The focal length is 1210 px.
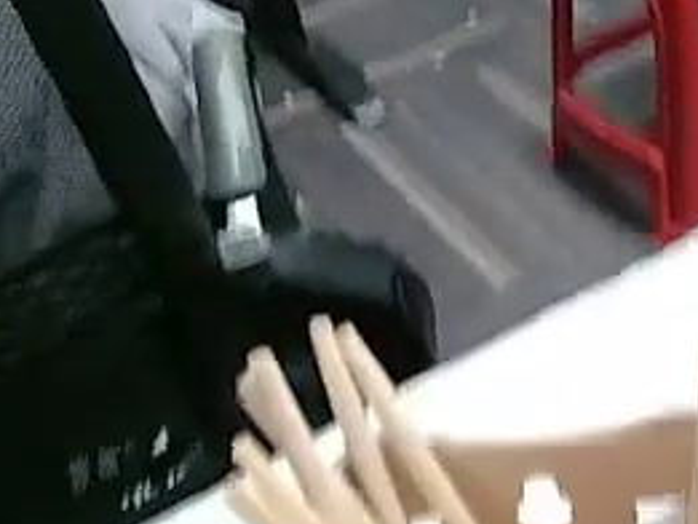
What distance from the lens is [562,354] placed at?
1.368ft

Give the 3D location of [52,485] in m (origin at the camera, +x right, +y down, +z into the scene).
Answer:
(-0.164, 0.124, 0.686)

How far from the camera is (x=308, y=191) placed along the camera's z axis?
1.694 meters

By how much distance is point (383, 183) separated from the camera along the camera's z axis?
1.674m

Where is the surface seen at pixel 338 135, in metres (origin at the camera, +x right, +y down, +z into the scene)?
(-0.014, -0.180, 1.754)

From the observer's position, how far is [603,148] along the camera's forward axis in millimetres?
1549

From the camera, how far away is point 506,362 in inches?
16.63

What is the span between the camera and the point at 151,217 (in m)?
0.619

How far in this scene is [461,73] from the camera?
5.886 ft

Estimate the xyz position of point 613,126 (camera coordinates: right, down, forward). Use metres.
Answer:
(0.329, -0.168, 1.504)

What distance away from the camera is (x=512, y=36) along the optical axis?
183.1cm

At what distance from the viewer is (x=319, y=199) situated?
167.9 cm

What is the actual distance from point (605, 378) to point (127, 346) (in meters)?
0.346
